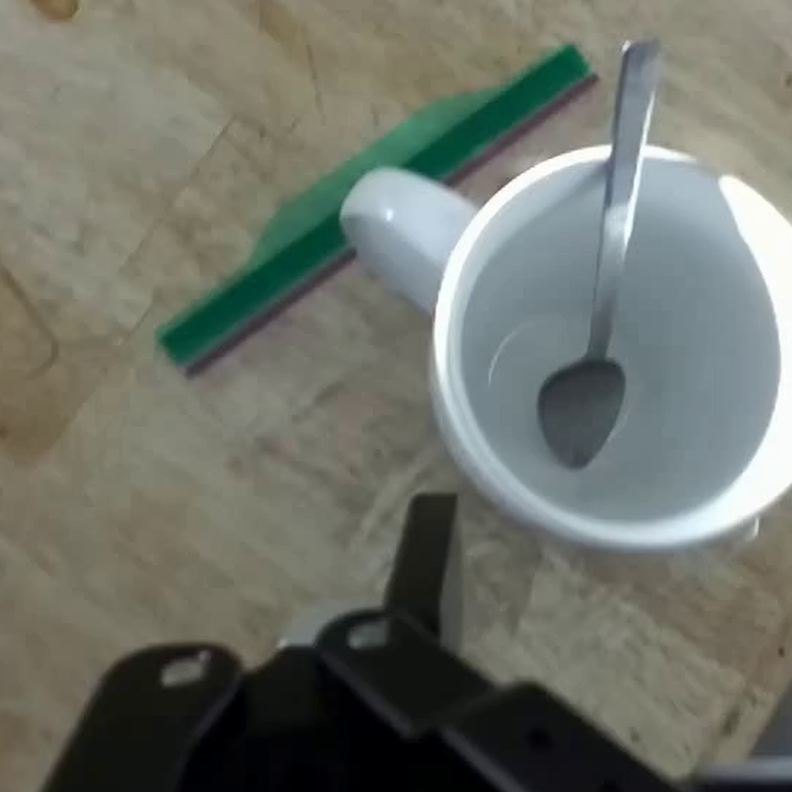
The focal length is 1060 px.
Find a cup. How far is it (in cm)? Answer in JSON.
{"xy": [726, 325], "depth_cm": 28.8}
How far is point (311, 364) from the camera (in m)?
0.332
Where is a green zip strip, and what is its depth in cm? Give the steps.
Pixel: (448, 133)
Edges: (162, 346), (566, 45)
Apparent span = sqrt((566 - 162)^2 + (346 - 45)^2) = 504 px
Actual span ≈ 16.3 cm
Distance from the camera = focal length * actual span / apparent span = 1060 * 16.3 / 504 = 34.3 cm
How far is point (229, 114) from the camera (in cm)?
33.5
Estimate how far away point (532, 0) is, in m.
0.354
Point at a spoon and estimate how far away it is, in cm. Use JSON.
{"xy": [584, 390], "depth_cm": 34.2}
